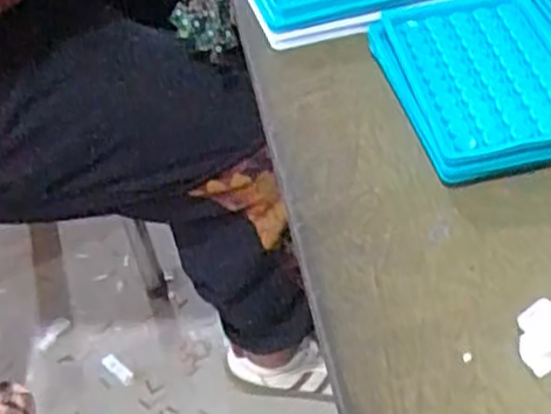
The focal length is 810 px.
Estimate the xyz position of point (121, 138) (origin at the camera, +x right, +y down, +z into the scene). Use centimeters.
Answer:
(-13.9, -6.4, 75.8)

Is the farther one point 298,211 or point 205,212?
point 205,212

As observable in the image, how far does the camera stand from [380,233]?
406 mm

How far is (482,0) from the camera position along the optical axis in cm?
49.3

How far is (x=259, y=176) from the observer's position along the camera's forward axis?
0.75m

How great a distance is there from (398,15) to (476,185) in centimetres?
13.1

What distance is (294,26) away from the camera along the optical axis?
0.51 m

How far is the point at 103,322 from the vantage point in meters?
1.26

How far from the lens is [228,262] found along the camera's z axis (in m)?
0.86

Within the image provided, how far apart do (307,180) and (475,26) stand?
148 mm

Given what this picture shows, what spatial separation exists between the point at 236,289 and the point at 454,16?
483 mm

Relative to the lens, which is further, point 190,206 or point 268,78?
point 190,206

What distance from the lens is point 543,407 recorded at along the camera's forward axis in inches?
13.41

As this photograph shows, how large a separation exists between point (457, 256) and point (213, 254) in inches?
19.12

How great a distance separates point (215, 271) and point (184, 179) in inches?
6.18

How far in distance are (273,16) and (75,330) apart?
84.5cm

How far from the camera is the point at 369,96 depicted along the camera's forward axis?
47.2 centimetres

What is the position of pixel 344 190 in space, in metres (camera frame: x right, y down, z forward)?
(0.036, -0.009, 0.426)

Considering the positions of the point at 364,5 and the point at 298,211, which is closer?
the point at 298,211

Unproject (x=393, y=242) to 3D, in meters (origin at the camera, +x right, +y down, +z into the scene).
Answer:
(0.059, 0.018, 0.402)

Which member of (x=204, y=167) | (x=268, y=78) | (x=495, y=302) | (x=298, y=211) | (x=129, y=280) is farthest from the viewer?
(x=129, y=280)

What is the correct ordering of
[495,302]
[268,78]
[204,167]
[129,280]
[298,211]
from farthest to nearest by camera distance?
1. [129,280]
2. [204,167]
3. [268,78]
4. [298,211]
5. [495,302]

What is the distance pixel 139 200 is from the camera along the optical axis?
791 millimetres
